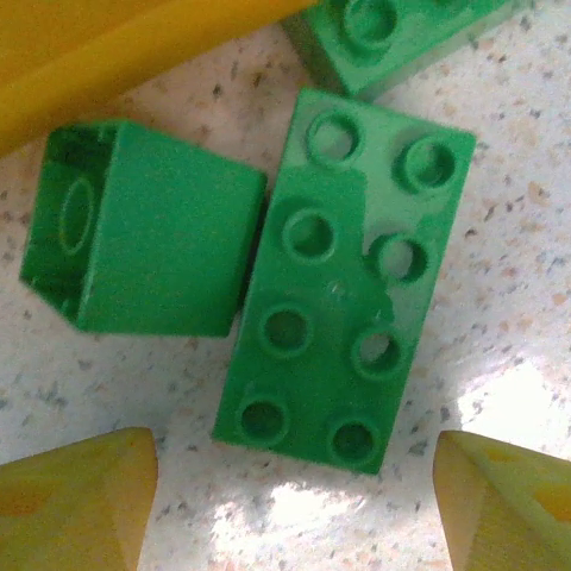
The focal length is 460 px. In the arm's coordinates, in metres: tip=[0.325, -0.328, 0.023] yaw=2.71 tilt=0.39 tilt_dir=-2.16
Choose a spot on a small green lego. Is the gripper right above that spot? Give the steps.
Small green lego: pixel (361, 46)
Going straight down, the gripper lands at: (294, 455)
Gap right in the image ~ 0.010 m
Gap up in the image ~ 0.073 m
Image right, in the arm's axes = (cos(yaw), sin(yaw)) = (cos(2.71), sin(2.71)) = (-0.908, 0.418)
Image up, in the arm's axes = (-sin(yaw), cos(yaw)) = (-0.418, -0.908)
Move = gap right * image right + gap up * image up = 0.010 * (-0.908, 0.418) + 0.073 * (-0.418, -0.908) = (-0.040, -0.062) m
Goal = tip + move = (0.325, -0.328) + (-0.040, -0.062) = (0.285, -0.390) m
Distance to move = sqrt((-0.040)**2 + (-0.062)**2) = 0.074 m
Lined up (within 0.02 m)? 0.074 >= 0.02, so no
